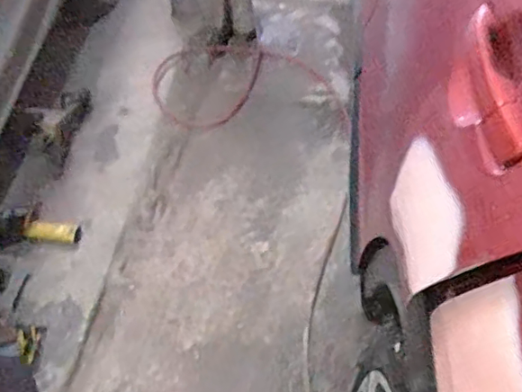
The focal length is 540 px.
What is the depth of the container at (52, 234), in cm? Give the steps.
Endpoints: (24, 230), (81, 234)
True size ≈ 17.0 cm
Size in pixels = √((81 − 24)² + (234 − 230)²) = 57 px
Distance from the camera = focal length × true size ÷ size in pixels = 540 × 17.0 ÷ 57 = 161.1 cm
